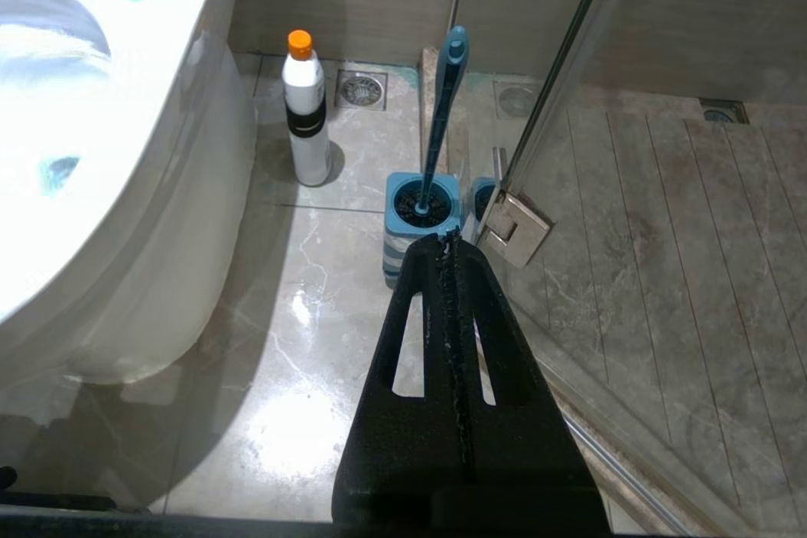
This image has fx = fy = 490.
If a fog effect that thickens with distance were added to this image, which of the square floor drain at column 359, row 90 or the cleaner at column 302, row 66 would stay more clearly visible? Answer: the cleaner
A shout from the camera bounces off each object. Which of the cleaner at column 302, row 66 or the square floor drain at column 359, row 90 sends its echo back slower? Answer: the square floor drain
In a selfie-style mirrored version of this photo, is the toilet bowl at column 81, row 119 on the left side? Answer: no
